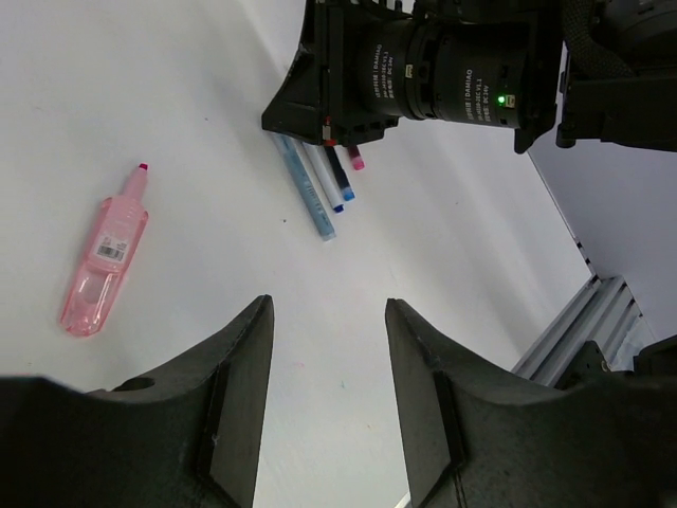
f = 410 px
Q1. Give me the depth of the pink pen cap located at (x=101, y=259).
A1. The depth is 23.2 centimeters.

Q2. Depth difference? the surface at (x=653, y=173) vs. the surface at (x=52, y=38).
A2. That's about 34.4 centimeters.

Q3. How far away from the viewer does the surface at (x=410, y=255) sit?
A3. 40.3 centimeters, roughly.

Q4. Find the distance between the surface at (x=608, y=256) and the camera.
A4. The surface at (x=608, y=256) sits about 69.4 centimeters away.

